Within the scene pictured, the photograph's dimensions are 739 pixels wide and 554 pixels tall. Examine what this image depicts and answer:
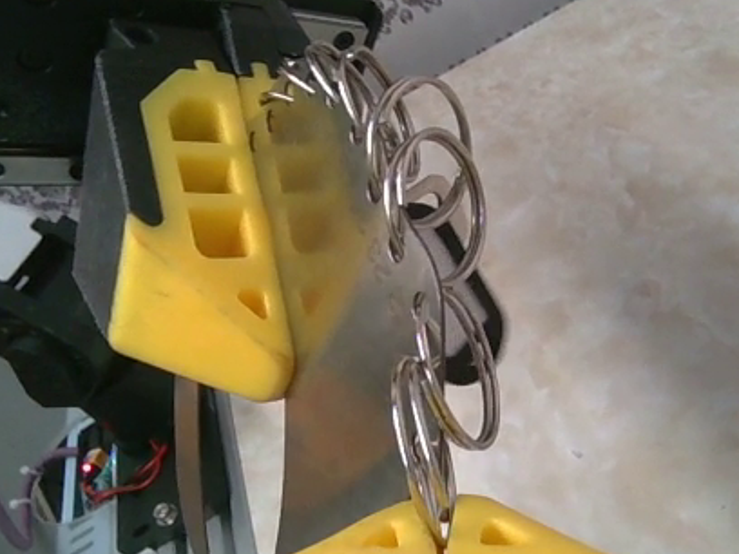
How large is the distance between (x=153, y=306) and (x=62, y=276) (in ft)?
1.00

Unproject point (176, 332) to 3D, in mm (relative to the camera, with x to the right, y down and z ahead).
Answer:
(-35, 10, 134)

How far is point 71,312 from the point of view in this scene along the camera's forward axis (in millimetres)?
399

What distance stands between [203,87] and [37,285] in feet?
0.98

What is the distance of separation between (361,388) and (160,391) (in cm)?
38.3

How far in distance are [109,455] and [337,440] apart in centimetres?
43.8

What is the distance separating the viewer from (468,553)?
0.07 meters

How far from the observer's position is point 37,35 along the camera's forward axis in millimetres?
150

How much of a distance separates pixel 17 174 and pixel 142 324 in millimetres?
72

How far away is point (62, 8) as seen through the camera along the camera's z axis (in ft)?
0.48

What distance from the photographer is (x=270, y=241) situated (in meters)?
0.14

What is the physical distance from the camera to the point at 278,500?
16.27 inches

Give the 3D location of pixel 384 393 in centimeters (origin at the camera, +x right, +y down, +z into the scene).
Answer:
(0.2, 1.6, 10.0)

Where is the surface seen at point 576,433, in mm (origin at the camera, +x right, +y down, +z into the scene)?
(106, 80, 356)

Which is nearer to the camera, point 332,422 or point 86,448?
point 332,422

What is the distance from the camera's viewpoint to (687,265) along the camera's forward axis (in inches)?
15.67

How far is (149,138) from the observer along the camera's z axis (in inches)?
5.30

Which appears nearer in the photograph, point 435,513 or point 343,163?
point 435,513

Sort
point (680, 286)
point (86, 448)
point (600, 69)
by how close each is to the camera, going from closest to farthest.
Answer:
point (680, 286) < point (86, 448) < point (600, 69)

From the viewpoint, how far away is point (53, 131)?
6.75 inches

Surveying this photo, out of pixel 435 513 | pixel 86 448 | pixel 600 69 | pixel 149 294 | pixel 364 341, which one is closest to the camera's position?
pixel 435 513

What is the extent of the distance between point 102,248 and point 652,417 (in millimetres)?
288

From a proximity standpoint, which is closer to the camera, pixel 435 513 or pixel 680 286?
pixel 435 513
